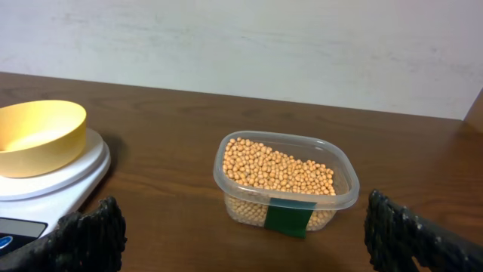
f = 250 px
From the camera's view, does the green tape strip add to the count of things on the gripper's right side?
yes

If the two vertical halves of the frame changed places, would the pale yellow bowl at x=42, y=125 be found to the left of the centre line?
no

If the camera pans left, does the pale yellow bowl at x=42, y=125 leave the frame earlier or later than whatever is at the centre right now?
later

